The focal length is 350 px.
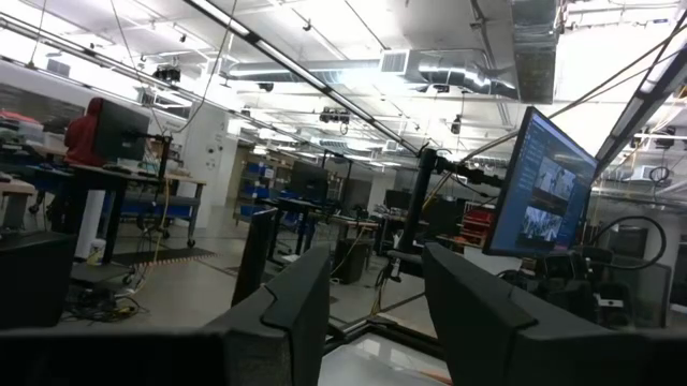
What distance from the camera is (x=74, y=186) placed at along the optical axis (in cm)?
266.1

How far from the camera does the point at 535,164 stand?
3.278ft

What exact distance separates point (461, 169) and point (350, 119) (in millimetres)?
4759

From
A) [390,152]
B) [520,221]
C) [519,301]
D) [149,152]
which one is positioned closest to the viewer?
[519,301]

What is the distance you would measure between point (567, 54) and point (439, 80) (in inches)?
49.20

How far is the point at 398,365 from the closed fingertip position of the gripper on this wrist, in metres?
0.63

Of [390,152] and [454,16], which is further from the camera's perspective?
[390,152]

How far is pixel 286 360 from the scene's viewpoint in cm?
5.5

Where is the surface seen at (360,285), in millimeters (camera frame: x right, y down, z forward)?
(181, 1193, 4637)

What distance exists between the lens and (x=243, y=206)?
598.1 centimetres

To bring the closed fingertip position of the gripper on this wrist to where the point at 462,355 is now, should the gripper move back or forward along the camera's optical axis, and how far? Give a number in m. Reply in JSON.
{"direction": "back", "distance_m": 0.031}

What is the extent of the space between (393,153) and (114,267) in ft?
13.73

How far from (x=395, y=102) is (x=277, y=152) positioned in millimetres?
2124

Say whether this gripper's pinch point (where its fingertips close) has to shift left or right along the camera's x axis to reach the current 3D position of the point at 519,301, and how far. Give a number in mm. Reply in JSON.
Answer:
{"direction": "right", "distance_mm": 23}

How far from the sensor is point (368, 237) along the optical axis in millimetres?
5139

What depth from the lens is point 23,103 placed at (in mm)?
4408

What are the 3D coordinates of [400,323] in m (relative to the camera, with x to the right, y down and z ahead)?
(0.134, 0.314, 0.858)

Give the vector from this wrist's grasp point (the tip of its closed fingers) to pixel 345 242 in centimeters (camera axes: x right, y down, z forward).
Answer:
(-3.0, 63.8, 479.8)

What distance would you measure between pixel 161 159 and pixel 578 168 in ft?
10.10

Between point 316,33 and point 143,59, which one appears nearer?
point 316,33

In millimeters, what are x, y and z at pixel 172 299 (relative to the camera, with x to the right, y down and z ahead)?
(-1510, 898, 2998)

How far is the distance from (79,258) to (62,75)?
10.193 feet

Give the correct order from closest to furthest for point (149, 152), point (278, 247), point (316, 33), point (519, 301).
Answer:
point (519, 301) → point (149, 152) → point (316, 33) → point (278, 247)

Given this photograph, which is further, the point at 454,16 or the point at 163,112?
the point at 163,112

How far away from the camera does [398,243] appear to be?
128.3 cm

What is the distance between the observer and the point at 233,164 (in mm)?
5971

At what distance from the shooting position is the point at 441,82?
397.2 cm
